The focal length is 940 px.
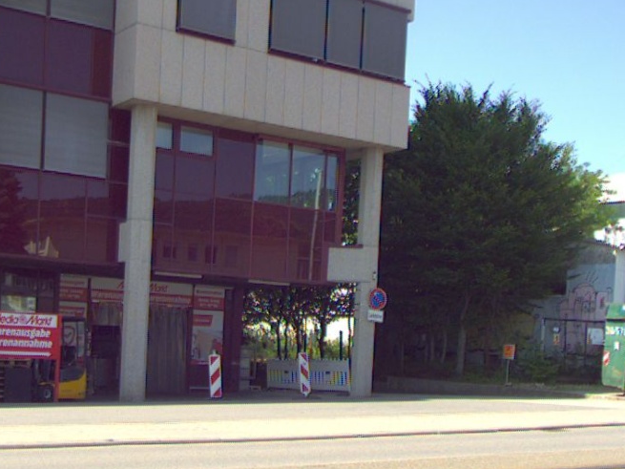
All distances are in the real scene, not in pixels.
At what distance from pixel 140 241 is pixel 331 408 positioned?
316 inches

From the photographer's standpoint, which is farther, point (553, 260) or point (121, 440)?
point (553, 260)

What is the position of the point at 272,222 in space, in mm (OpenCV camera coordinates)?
(-1187, -318, 26784)

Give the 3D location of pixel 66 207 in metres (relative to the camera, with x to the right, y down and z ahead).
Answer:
(-6.07, -0.67, 22.78)

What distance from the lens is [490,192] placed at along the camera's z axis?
99.2 feet

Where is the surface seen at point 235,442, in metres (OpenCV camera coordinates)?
(-0.99, 2.57, 11.95)

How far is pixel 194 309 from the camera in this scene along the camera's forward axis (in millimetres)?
30706

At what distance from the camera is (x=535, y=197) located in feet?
99.6

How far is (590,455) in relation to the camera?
1093 centimetres

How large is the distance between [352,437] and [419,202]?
18.4 m

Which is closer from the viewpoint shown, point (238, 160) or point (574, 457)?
point (574, 457)

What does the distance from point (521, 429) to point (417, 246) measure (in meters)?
15.7

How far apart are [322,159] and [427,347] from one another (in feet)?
30.0

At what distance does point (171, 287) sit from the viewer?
30.2 metres

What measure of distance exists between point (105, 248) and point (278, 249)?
536 cm

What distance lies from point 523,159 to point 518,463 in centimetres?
2205

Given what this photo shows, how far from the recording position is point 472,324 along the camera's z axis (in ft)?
122

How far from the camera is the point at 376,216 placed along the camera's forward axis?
107 feet

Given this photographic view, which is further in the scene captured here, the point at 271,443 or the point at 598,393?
the point at 598,393

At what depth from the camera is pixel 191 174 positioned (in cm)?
2517

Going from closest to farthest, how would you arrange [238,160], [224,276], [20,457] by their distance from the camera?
[20,457] < [238,160] < [224,276]

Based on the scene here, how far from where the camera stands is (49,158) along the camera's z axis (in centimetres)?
2246

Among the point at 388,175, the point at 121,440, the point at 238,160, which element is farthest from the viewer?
the point at 388,175
